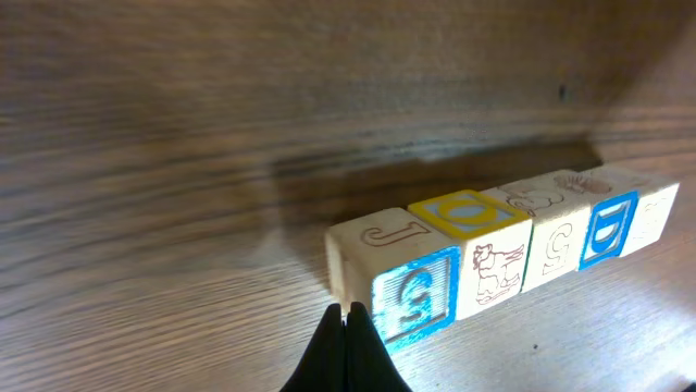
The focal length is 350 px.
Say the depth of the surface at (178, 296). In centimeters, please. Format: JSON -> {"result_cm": 10.1}
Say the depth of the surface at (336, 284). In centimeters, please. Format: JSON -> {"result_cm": 11.8}
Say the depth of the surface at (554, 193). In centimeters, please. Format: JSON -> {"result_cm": 13.9}
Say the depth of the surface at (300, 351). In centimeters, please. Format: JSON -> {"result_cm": 12.9}
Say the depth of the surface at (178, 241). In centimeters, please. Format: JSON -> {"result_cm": 9.6}
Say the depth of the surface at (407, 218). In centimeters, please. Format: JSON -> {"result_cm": 11.7}
